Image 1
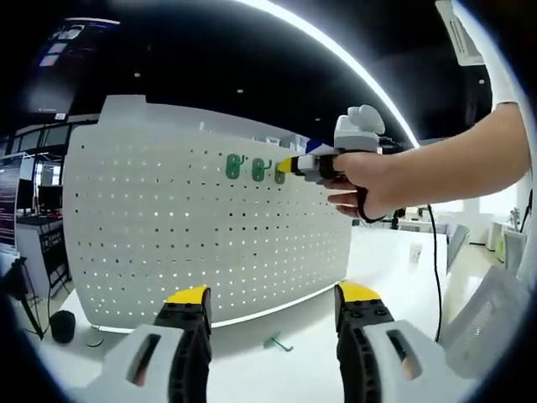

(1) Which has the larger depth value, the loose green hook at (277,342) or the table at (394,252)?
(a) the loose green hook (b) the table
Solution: b
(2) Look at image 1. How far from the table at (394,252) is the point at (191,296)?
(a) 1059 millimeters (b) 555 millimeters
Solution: a
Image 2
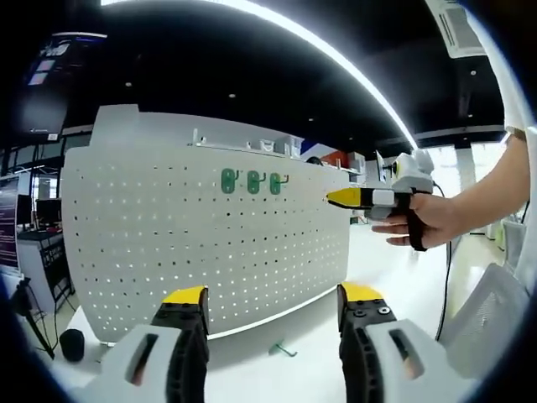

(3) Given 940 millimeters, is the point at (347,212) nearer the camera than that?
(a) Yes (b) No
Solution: a
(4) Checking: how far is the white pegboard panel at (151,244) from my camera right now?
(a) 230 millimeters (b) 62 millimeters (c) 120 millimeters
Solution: a
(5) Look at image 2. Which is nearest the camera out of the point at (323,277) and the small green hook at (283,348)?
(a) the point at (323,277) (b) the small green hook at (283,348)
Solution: b
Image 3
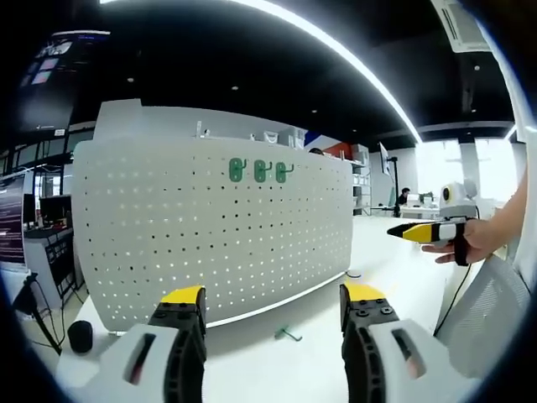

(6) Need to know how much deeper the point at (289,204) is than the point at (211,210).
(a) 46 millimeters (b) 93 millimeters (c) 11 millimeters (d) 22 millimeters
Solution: b
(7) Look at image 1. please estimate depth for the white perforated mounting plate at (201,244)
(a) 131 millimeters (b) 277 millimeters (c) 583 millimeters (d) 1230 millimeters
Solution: b
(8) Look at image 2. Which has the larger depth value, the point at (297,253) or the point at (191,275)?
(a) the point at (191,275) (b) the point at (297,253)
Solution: b
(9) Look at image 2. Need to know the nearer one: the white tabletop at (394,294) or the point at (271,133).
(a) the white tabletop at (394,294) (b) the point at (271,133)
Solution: a
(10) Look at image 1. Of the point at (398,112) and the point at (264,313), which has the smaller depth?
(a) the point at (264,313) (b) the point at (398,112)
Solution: a
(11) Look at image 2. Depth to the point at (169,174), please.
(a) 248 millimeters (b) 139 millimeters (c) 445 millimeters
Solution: a
